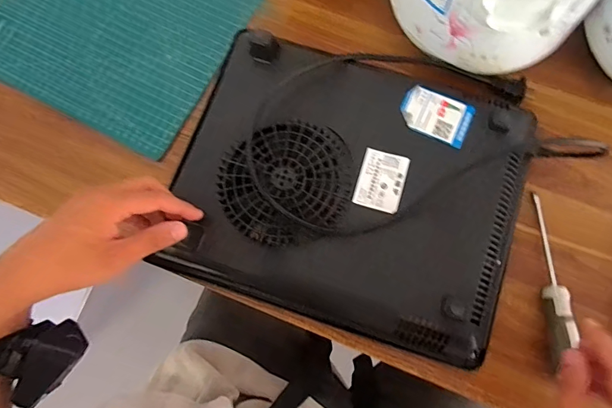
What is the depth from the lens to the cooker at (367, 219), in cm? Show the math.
Opposite edges: (180, 161), (510, 246)
True size parallel to the image plane ≈ 33.1 cm
Size in the image = √((510 - 180)² + (246 - 161)²) = 341 px
Focal length ≈ 400 px
Depth = focal length · true size / size in the image = 400 · 33.1 / 341 = 38.8 cm
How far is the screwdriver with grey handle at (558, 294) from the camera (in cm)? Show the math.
Opposite edges: (534, 193), (556, 373)
True size parallel to the image plane ≈ 17.7 cm
Size in the image = √((556 - 534)² + (373 - 193)²) = 181 px
Depth = focal length · true size / size in the image = 400 · 17.7 / 181 = 39.1 cm
